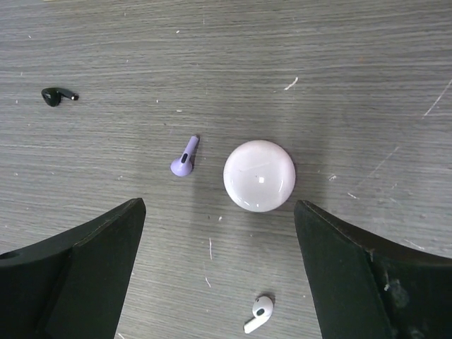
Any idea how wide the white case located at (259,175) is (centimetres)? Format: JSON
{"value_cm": 4.9}
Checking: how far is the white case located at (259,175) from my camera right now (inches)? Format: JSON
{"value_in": 7.3}
